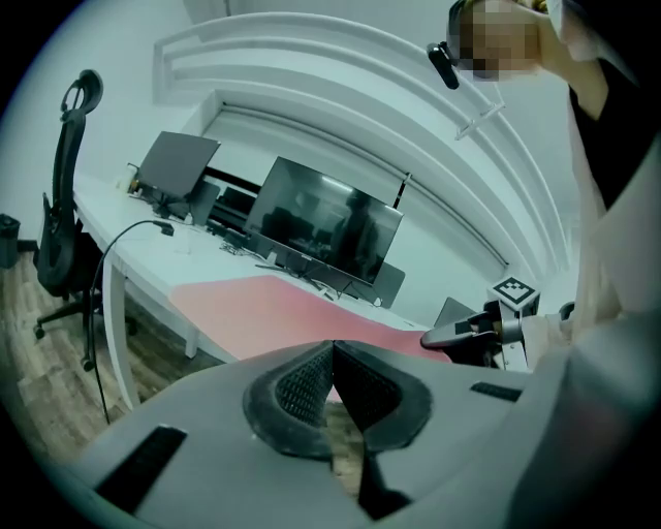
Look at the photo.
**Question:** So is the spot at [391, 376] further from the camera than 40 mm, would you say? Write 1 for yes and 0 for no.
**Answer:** 1

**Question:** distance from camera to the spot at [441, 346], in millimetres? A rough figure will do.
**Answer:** 183 mm

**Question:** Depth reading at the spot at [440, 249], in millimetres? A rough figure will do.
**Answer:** 1191 mm

